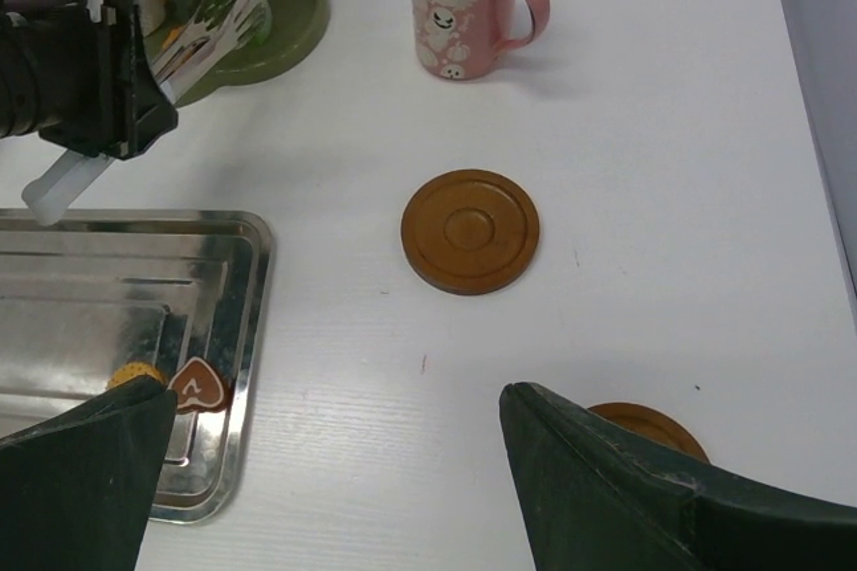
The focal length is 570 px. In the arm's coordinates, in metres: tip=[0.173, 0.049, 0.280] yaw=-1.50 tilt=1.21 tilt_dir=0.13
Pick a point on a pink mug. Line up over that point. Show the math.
Pink mug: at (462, 27)
Going straight down, the gripper lands at: (403, 465)
Error right in the image ≈ 0.062 m
Error up in the image ≈ 0.337 m
Image right, in the arm's axes = (cos(yaw), sin(yaw)) = (cos(-1.50), sin(-1.50)) = (0.071, -0.997)
Image up, in the arm's axes = (-sin(yaw), cos(yaw)) = (0.997, 0.071)
Move = error right * image right + error up * image up = 0.062 * (0.071, -0.997) + 0.337 * (0.997, 0.071) = (0.340, -0.038) m
Goal = tip + move = (0.173, 0.049) + (0.340, -0.038) = (0.513, 0.011) m
Distance to move = sqrt(0.340^2 + (-0.038)^2) = 0.342 m
Lined up to begin with (within 0.02 m)? 0.342 >= 0.02, so no
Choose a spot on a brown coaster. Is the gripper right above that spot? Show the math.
Brown coaster: at (470, 219)
Going straight down, the gripper lands at: (403, 465)
Error right in the image ≈ 0.061 m
Error up in the image ≈ 0.193 m
Image right, in the arm's axes = (cos(yaw), sin(yaw)) = (cos(-1.50), sin(-1.50)) = (0.071, -0.997)
Image up, in the arm's axes = (-sin(yaw), cos(yaw)) = (0.997, 0.071)
Move = error right * image right + error up * image up = 0.061 * (0.071, -0.997) + 0.193 * (0.997, 0.071) = (0.197, -0.047) m
Goal = tip + move = (0.173, 0.049) + (0.197, -0.047) = (0.370, 0.002) m
Distance to move = sqrt(0.197^2 + (-0.047)^2) = 0.203 m
Lined up (within 0.02 m)? 0.203 >= 0.02, so no
